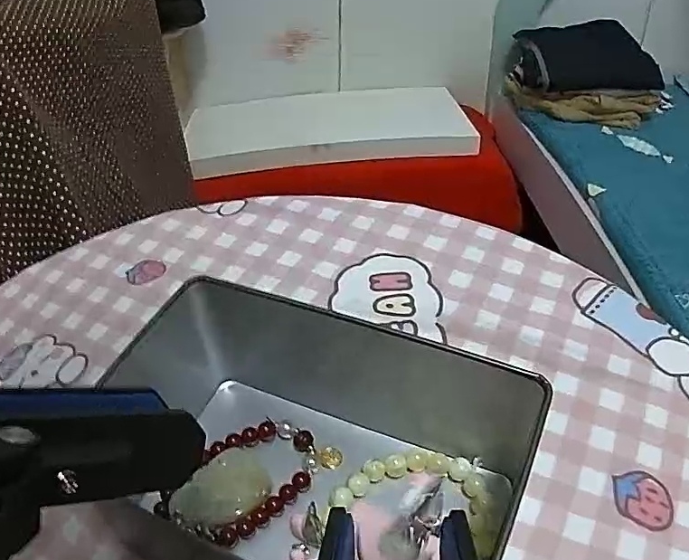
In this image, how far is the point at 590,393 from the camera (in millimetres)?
243

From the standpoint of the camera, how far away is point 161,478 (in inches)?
4.31

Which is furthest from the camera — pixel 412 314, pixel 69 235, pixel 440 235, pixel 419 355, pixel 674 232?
pixel 674 232

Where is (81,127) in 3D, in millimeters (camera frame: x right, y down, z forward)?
(-353, -219, 680)

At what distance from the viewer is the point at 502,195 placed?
1156mm

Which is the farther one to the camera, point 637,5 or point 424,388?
point 637,5

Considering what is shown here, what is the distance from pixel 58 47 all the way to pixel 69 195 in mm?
208

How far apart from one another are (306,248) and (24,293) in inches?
7.47

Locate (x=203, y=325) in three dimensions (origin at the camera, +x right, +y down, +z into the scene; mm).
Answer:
(-59, 17, 228)

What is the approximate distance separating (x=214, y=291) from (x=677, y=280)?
0.735 m

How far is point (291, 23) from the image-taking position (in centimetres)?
122.3

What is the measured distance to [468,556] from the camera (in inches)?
3.64

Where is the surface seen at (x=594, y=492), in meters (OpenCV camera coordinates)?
(0.104, 0.086, 0.204)

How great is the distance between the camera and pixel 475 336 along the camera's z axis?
275mm

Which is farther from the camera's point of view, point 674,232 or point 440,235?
point 674,232

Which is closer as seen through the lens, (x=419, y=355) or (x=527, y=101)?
(x=419, y=355)

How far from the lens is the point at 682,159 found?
1.001 m

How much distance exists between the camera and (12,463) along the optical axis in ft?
0.228

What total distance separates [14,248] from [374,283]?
526 mm

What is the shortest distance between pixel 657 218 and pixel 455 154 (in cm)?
44.2

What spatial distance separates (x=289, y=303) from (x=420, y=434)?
2.97 inches

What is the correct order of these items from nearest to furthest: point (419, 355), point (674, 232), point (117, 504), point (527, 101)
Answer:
point (117, 504) < point (419, 355) < point (674, 232) < point (527, 101)

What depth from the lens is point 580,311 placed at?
11.20 inches
